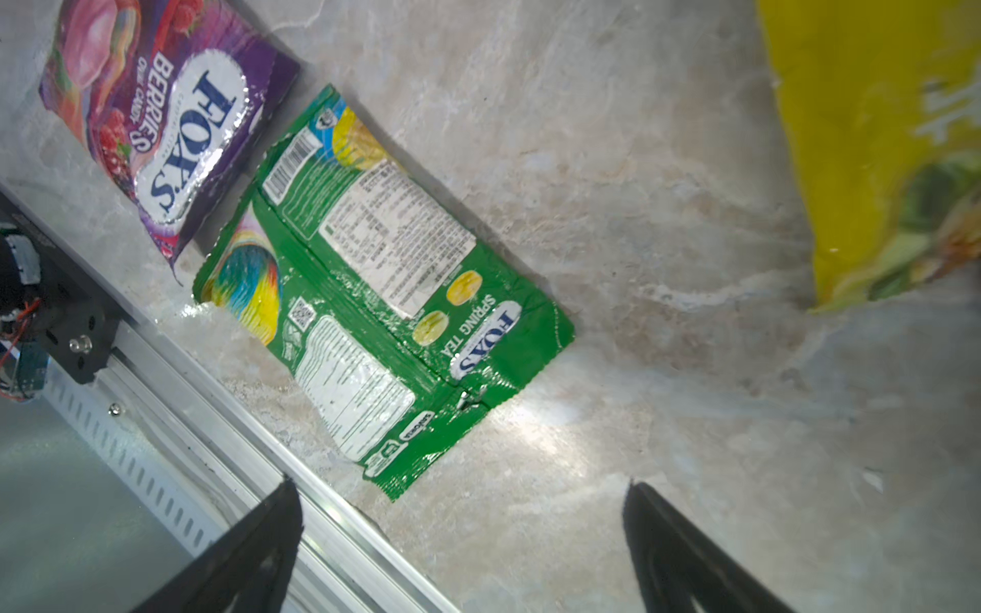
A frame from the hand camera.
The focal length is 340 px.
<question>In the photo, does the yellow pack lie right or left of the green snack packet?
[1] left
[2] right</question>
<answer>[2]</answer>
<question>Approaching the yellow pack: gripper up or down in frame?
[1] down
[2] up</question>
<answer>[2]</answer>
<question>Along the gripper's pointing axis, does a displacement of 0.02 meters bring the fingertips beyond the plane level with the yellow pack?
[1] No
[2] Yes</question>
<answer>[1]</answer>
